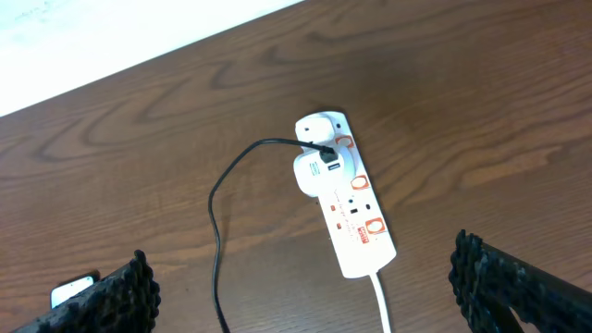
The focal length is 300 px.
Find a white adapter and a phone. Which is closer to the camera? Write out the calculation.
White adapter: at (331, 175), depth ≈ 33.6 cm
Phone: at (70, 287), depth ≈ 42.0 cm
Depths: 33.6 < 42.0
Closer to the camera: white adapter
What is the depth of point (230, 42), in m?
0.486
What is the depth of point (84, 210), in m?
0.459
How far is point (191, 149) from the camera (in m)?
0.448
